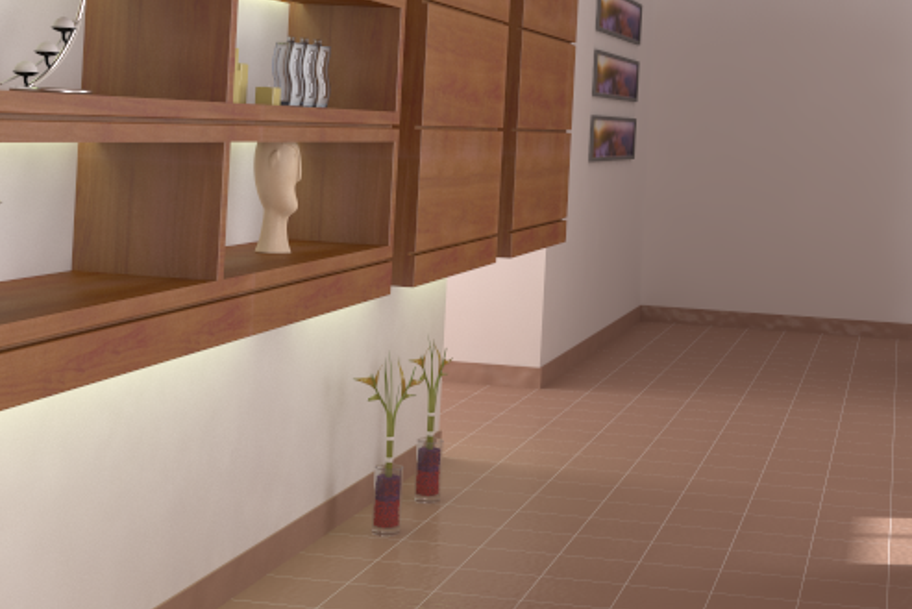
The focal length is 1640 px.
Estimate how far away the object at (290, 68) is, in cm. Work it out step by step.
Endpoints: (289, 39), (289, 105)
Real size: about 15.7 cm
Size in pixels = 105 - 39 = 66 px
Distance from the camera = focal length * real size / size in pixels = 1640 * 15.7 / 66 = 390.1 cm
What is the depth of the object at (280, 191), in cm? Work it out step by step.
Endpoints: (277, 143), (277, 254)
Real size: about 25.7 cm
Size in pixels = 254 - 143 = 111 px
Distance from the camera = focal length * real size / size in pixels = 1640 * 25.7 / 111 = 379.7 cm
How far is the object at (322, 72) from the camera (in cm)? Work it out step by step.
Endpoints: (323, 44), (321, 108)
Real size: about 15.5 cm
Size in pixels = sqrt((323 - 321)^2 + (108 - 44)^2) = 64 px
Distance from the camera = focal length * real size / size in pixels = 1640 * 15.5 / 64 = 397.2 cm
